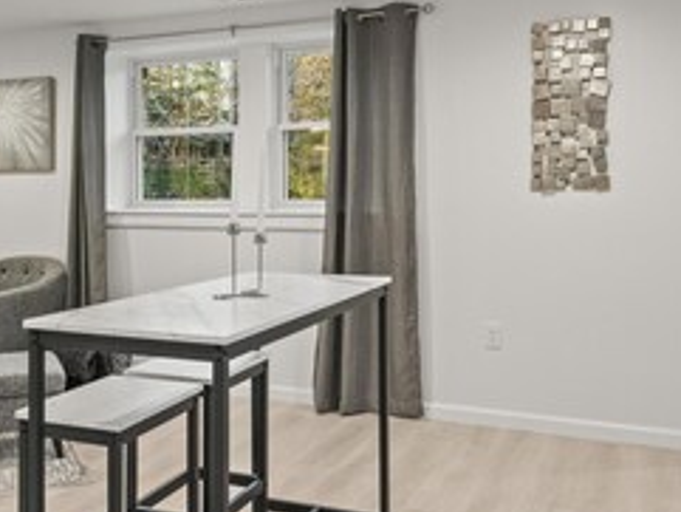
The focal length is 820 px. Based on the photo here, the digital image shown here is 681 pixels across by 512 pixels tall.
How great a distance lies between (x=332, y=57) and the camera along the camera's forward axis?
4.66m

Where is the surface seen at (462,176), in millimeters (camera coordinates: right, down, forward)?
(622, -416, 4353)

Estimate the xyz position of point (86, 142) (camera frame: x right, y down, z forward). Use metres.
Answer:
(-1.62, -0.72, 5.10)

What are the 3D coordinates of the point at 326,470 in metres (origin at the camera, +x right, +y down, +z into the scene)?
(-0.07, 0.94, 3.59)

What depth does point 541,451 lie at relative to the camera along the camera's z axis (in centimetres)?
396

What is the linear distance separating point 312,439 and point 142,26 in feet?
9.19

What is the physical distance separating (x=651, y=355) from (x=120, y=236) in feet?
10.5

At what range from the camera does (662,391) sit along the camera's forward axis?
4.00 m

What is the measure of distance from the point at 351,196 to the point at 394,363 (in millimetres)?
923

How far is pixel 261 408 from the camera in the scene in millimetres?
2646

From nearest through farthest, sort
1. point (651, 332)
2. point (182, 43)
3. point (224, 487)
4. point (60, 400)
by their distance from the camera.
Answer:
point (224, 487)
point (60, 400)
point (651, 332)
point (182, 43)

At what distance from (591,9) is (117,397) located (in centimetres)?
310

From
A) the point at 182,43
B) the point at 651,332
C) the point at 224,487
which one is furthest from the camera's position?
the point at 182,43

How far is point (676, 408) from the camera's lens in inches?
157

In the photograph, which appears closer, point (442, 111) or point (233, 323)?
point (233, 323)

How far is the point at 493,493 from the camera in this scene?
3.37 metres

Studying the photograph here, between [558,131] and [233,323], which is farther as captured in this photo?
[558,131]

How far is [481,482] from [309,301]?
5.49ft

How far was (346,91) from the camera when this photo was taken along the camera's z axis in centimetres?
445

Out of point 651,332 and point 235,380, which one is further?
point 651,332

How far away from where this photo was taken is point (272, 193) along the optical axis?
491 cm

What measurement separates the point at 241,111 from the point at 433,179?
1.28 metres

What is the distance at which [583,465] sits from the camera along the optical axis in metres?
3.75
